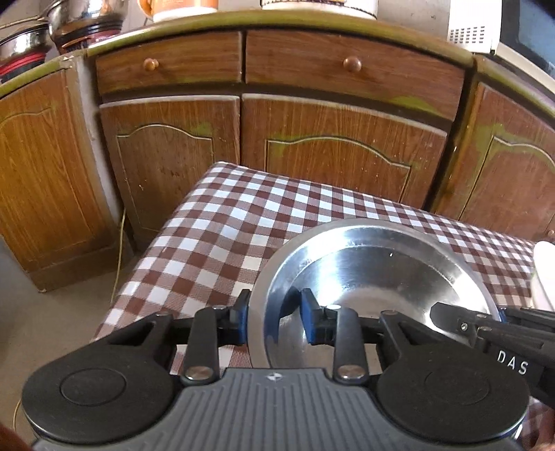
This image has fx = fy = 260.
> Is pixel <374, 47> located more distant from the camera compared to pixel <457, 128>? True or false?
False
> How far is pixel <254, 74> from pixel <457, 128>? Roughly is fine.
36 centimetres
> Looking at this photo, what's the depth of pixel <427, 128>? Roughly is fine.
35 centimetres
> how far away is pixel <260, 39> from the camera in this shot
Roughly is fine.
33 centimetres
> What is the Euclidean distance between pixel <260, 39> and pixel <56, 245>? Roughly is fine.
77 centimetres
